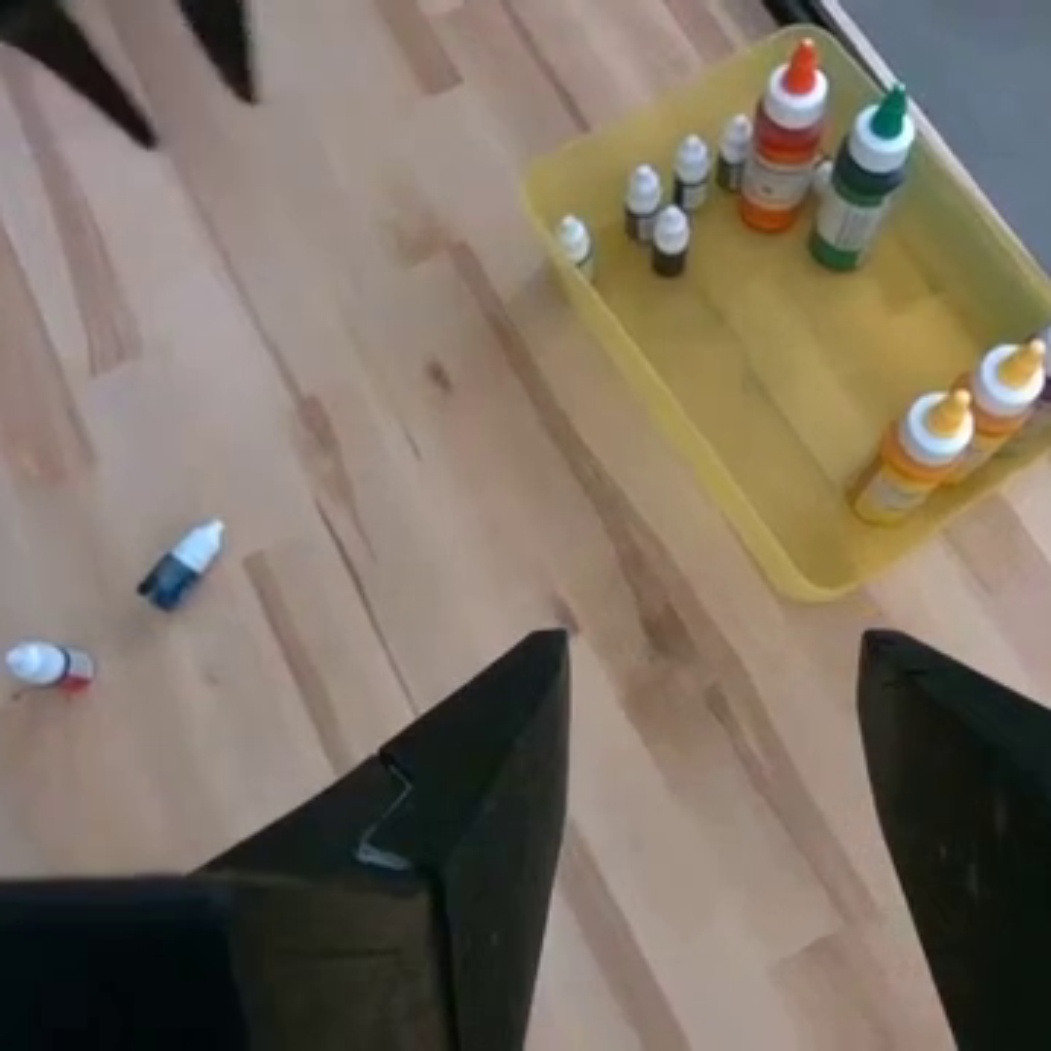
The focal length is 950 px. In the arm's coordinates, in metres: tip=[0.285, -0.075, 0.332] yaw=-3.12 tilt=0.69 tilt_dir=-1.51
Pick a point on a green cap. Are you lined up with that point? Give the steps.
Green cap: pixel (891, 115)
Going straight down, the gripper lands at: (687, 802)
Gap right in the picture ~ 0.095 m
Gap up in the picture ~ 0.290 m
Picture right, in the arm's axes = (cos(yaw), sin(yaw)) = (cos(-3.12), sin(-3.12)) = (-1.000, -0.022)
Picture up, in the arm's axes = (-sin(yaw), cos(yaw)) = (0.022, -1.000)
Move = gap right * picture right + gap up * picture up = 0.095 * (-1.000, -0.022) + 0.290 * (0.022, -1.000) = (-0.089, -0.292) m
New position = tip + move = (0.285, -0.075) + (-0.089, -0.292) = (0.196, -0.367) m
Length of the move = sqrt((-0.089)**2 + (-0.292)**2) = 0.305 m
Lined up (within 0.02 m)? 0.305 >= 0.02, so no
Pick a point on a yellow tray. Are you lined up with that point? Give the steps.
Yellow tray: pixel (775, 351)
Going straight down, the gripper lands at: (687, 802)
Gap right in the picture ~ 0.050 m
Gap up in the picture ~ 0.228 m
Picture right, in the arm's axes = (cos(yaw), sin(yaw)) = (cos(-3.12), sin(-3.12)) = (-1.000, -0.022)
Picture up, in the arm's axes = (-sin(yaw), cos(yaw)) = (0.022, -1.000)
Move = gap right * picture right + gap up * picture up = 0.050 * (-1.000, -0.022) + 0.228 * (0.022, -1.000) = (-0.045, -0.229) m
New position = tip + move = (0.285, -0.075) + (-0.045, -0.229) = (0.240, -0.304) m
Length of the move = sqrt((-0.045)**2 + (-0.229)**2) = 0.233 m
Lined up (within 0.02 m)? 0.233 >= 0.02, so no
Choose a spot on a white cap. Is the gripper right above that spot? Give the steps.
White cap: pixel (670, 223)
Going straight down, the gripper lands at: (687, 802)
Gap right in the picture ~ -0.005 m
Gap up in the picture ~ 0.278 m
Picture right, in the arm's axes = (cos(yaw), sin(yaw)) = (cos(-3.12), sin(-3.12)) = (-1.000, -0.022)
Picture up, in the arm's axes = (-sin(yaw), cos(yaw)) = (0.022, -1.000)
Move = gap right * picture right + gap up * picture up = -0.005 * (-1.000, -0.022) + 0.278 * (0.022, -1.000) = (0.011, -0.278) m
New position = tip + move = (0.285, -0.075) + (0.011, -0.278) = (0.296, -0.353) m
Length of the move = sqrt(0.011**2 + (-0.278)**2) = 0.278 m
Lined up (within 0.02 m)? 0.278 >= 0.02, so no
